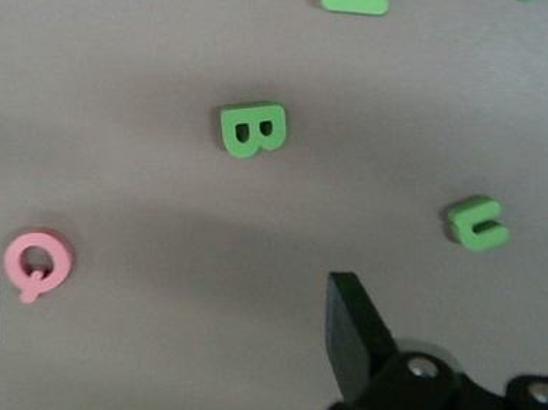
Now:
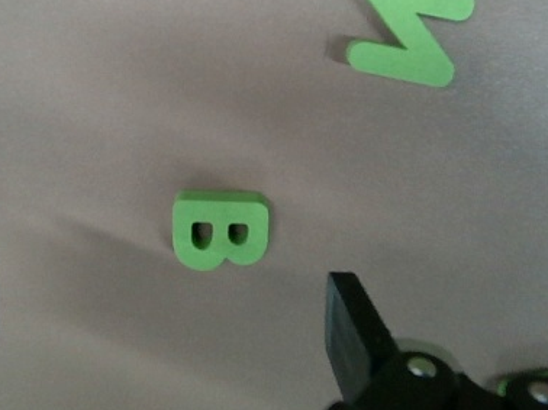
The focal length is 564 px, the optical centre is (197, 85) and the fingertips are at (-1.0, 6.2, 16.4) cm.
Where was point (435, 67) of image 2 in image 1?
[376, 2]
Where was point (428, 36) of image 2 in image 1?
out of view
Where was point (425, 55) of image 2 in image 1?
out of view
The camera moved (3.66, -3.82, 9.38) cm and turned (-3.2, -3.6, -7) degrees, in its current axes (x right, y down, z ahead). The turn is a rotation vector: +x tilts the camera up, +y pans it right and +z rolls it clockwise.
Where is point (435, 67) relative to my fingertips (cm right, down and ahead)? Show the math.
In image 1: (376, 2)
Lens distortion: small
Without the rotation = (376, 2) rotated by (3.2, 3.6, 7) degrees = (429, -7)
Disparity in y = -7 − 67 = -74 px
Pixels from centre = -7 − 85 = -92 px
Depth = (focal length × move down − pixels from centre × move ahead) ÷ disparity = (564 × (-3.82) − (-92) × 9.38) ÷ (-74) = (-2154.48 − (-862.96)) ÷ (-74) = -1291.52 ÷ (-74) = 17.5 cm
Right of the camera = (x − centre x) × depth ÷ focal length = (435 − 197) × 17.5 ÷ 564 = 7.4 cm
Down from the camera = (y − centre y) × depth ÷ focal length = (67 − 85) × 17.5 ÷ 564 = -0.6 cm
From the fingertips = (right, down, depth) − fingertips = (7.4, -0.6, 17.5) − (-1.0, 6.2, 16.4) = (8.4, -6.8, 1.1) cm
Between the fingers? no
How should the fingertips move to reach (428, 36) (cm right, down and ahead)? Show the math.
In image 1: out of view, so can't triangulate
Estimated depth ≈ 16.7 cm
Right of the camera = (x − centre x) × depth ÷ focal length = (428 − 197) × 16.7 ÷ 564 = 6.8 cm
Down from the camera = (y − centre y) × depth ÷ focal length = (36 − 85) × 16.7 ÷ 564 = -1.5 cm
From the fingertips = (right, down, depth) − fingertips = (6.8, -1.5, 16.7) − (-1.0, 6.2, 16.4) = (7.8, -7.7, 0.3) cm
Between the fingers? no
